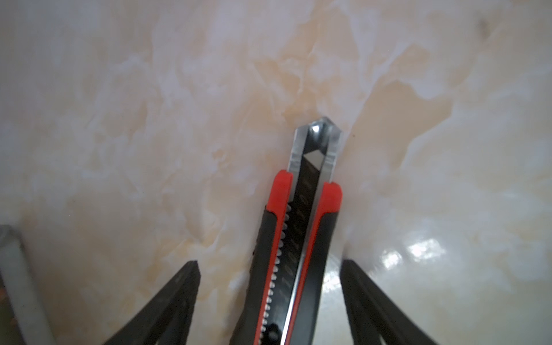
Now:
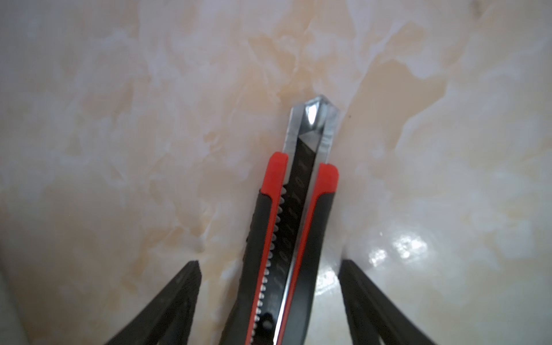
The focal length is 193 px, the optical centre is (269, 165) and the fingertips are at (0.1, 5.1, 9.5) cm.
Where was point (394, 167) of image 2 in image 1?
[399, 185]
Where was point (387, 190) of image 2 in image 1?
[393, 207]
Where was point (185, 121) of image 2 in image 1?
[195, 139]
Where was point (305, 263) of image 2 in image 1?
[309, 277]
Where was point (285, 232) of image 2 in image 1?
[290, 247]
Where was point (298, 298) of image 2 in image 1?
[303, 311]
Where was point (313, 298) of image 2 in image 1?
[318, 311]
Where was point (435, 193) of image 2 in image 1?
[440, 211]
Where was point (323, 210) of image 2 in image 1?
[327, 228]
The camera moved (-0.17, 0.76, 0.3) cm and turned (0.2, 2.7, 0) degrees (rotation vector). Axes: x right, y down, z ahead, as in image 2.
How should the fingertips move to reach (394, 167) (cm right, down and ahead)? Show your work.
Same point in image 1: (399, 185)
Lens distortion: small
Without the rotation = (399, 185) rotated by (-0.2, -2.7, 0) degrees = (386, 185)
Disparity in y = 185 - 167 = 18 px
Pixels from centre = 185 - 165 = 20 px
Depth = (focal length · move down - pixels from centre · move ahead) / disparity = (193 · 0.76 - 20 · 0.3) / 18 = (146.68 - 6) / 18 = 140.68 / 18 = 7.8 cm
Right of the camera = (x - centre x) · depth / focal length = (394 - 269) · 7.8 / 193 = 5.1 cm
Down from the camera = (y - centre y) · depth / focal length = (167 - 165) · 7.8 / 193 = 0.1 cm
From the fingertips = (right, down, depth) - fingertips = (5.1, 0.1, 7.8) - (0.1, 5.1, 9.5) = (5.0, -5.0, -1.7) cm
Would closing now pinch that exact spot? no
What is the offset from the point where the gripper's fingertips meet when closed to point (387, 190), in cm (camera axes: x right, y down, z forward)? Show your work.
Same point in image 1: (393, 207)
Lens distortion: small
Without the rotation = (393, 207) rotated by (-0.2, -2.7, 0) degrees = (381, 207)
Disparity in y = 207 - 190 = 17 px
Pixels from centre = 207 - 165 = 42 px
Depth = (focal length · move down - pixels from centre · move ahead) / disparity = (193 · 0.76 - 42 · 0.3) / 17 = (146.68 - 12.6) / 17 = 134.08 / 17 = 7.9 cm
Right of the camera = (x - centre x) · depth / focal length = (387 - 269) · 7.9 / 193 = 4.8 cm
Down from the camera = (y - centre y) · depth / focal length = (190 - 165) · 7.9 / 193 = 1.0 cm
From the fingertips = (right, down, depth) - fingertips = (4.8, 1.0, 7.9) - (0.1, 5.1, 9.5) = (4.7, -4.1, -1.6) cm
Would closing now pinch that exact spot? no
